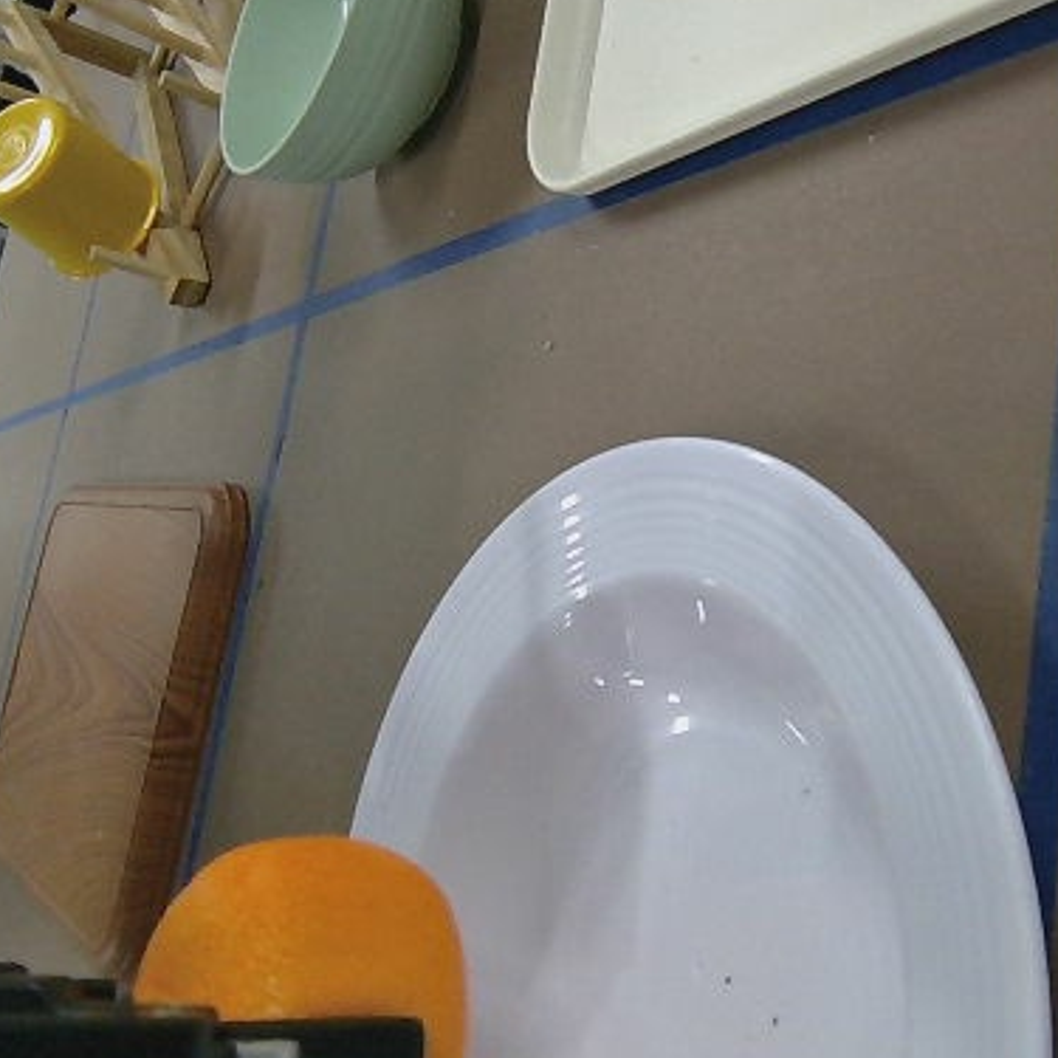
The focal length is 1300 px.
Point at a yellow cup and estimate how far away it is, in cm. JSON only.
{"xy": [43, 173], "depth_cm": 65.5}
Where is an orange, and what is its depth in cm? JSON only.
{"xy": [320, 926], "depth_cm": 25.0}
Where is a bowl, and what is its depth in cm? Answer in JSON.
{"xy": [356, 102], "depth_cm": 46.6}
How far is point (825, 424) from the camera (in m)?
0.30
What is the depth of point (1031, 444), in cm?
25.2
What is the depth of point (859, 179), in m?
0.31
